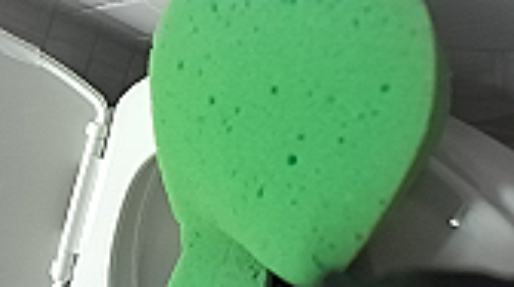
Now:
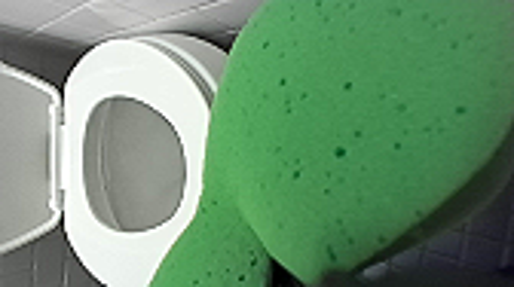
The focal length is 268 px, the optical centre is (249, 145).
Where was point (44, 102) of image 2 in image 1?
[83, 114]
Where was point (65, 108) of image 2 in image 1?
[112, 131]
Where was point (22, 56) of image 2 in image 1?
[72, 33]
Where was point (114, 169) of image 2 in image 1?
[156, 230]
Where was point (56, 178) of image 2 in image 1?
[72, 231]
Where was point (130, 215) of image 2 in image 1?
out of view
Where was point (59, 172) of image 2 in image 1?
[78, 223]
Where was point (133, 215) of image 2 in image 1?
out of view
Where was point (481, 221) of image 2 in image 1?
out of view
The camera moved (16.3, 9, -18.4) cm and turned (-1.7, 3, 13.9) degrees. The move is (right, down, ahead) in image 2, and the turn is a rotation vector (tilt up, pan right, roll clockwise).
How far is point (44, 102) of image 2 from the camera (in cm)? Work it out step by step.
Match in image 1: (83, 114)
Lens distortion: small
With the camera's turn undone = (83, 114) rotated by (1.7, -3, -13.9) degrees = (59, 149)
Parallax in y = 149 - 102 = 47 px
Pixels from centre = 149 - 145 = 4 px
Depth = (focal length × move down - pixels from centre × move ahead) / parallax = (268 × 9 - 4 × (-18.4)) / 47 = (2412 - (-73.6)) / 47 = 2485.6 / 47 = 52.9 cm
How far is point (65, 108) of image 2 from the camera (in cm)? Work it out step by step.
Match in image 1: (112, 131)
Lens distortion: small
With the camera's turn undone = (112, 131) rotated by (1.7, -3, -13.9) degrees = (94, 159)
Parallax in y = 159 - 108 = 51 px
Pixels from centre = 159 - 145 = 14 px
Depth = (focal length × move down - pixels from centre × move ahead) / parallax = (268 × 9 - 14 × (-18.4)) / 51 = (2412 - (-257.6)) / 51 = 2669.6 / 51 = 52.3 cm
